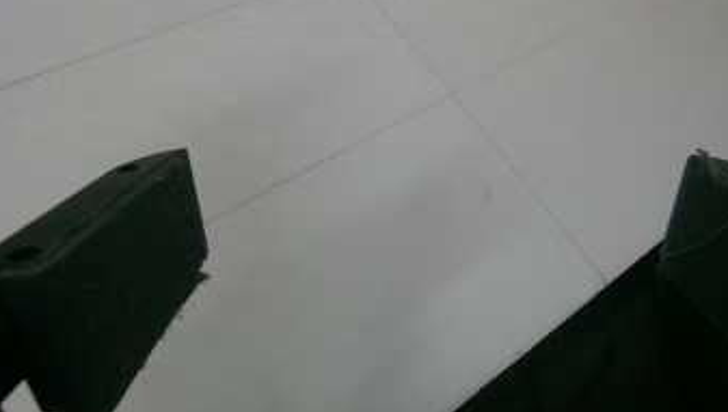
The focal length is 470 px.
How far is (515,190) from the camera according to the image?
0.651ft

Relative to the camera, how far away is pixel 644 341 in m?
0.18

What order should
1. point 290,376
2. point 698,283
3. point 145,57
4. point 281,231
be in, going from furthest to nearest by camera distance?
point 145,57 → point 281,231 → point 290,376 → point 698,283

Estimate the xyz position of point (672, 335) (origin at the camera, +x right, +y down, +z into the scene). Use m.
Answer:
(0.126, 0.053, 0.179)

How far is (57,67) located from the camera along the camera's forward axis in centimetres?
20.3

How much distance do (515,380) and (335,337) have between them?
2.67 inches

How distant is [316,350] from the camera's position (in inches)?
6.52

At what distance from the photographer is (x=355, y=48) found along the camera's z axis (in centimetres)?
22.1

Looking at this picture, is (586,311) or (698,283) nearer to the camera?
(698,283)

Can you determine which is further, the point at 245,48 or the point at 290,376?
the point at 245,48

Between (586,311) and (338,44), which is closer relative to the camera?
(586,311)

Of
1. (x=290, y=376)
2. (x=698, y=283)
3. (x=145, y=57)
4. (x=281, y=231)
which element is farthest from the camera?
(x=145, y=57)

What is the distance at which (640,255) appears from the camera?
7.54 inches

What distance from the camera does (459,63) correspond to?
8.80 inches

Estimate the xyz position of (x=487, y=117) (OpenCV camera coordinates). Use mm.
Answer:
(57, -41, 212)

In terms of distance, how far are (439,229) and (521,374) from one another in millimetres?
63

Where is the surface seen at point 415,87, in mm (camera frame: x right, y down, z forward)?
(24, -55, 215)

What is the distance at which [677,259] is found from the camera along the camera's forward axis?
0.08 metres

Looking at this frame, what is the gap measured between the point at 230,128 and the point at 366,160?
57 mm

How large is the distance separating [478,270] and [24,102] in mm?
190

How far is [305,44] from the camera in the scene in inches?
8.65

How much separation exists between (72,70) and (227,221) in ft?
0.31

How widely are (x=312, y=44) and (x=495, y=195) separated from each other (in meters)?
0.11
